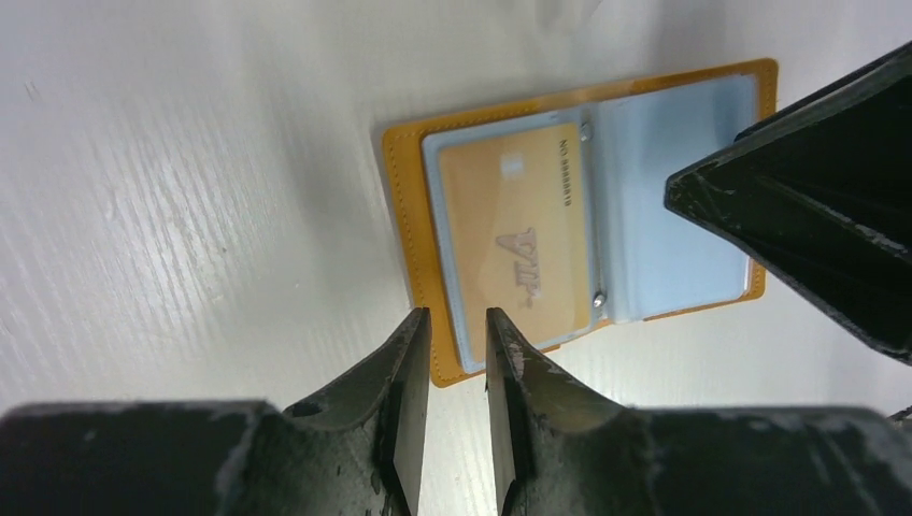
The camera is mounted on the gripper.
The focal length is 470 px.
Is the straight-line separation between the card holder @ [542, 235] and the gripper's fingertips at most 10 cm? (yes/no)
Yes
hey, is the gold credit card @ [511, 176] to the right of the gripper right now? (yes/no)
Yes
